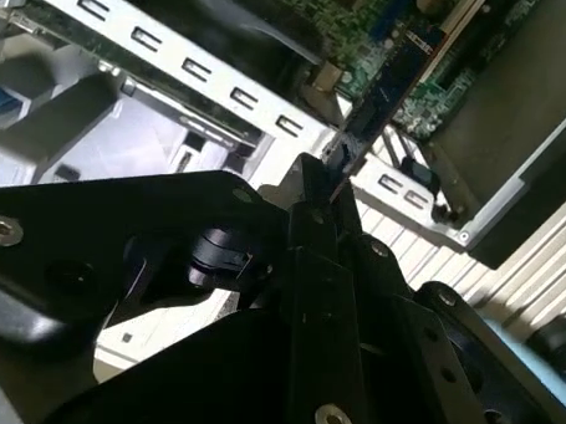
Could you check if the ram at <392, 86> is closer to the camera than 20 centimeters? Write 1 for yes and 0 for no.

1

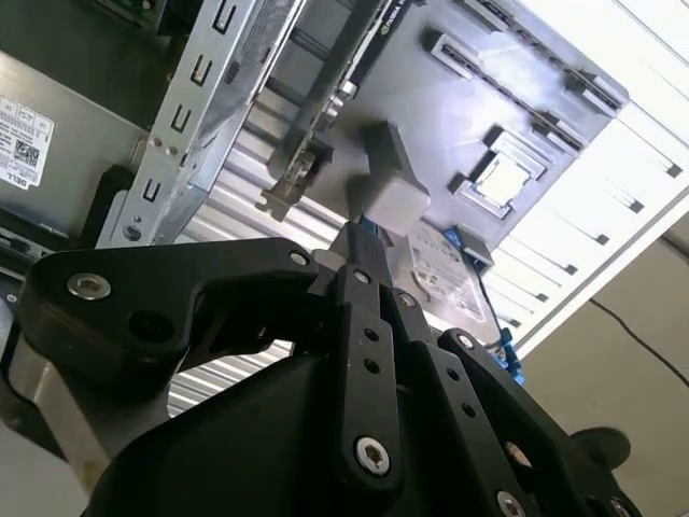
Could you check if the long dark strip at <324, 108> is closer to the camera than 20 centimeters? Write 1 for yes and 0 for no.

0

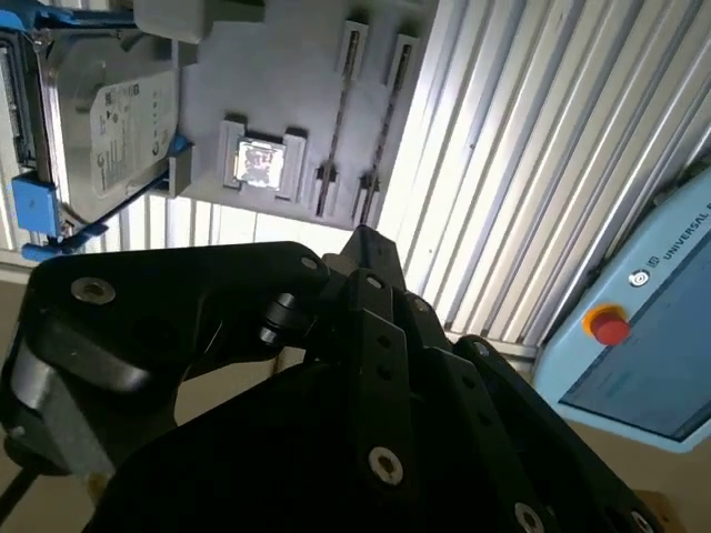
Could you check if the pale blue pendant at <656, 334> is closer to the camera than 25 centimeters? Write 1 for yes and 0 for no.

0

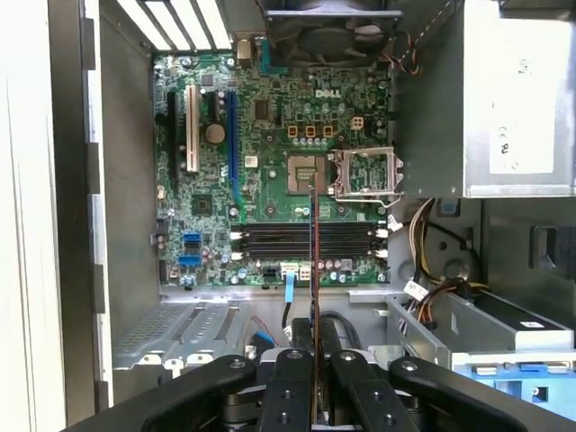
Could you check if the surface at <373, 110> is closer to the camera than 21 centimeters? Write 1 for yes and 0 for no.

0

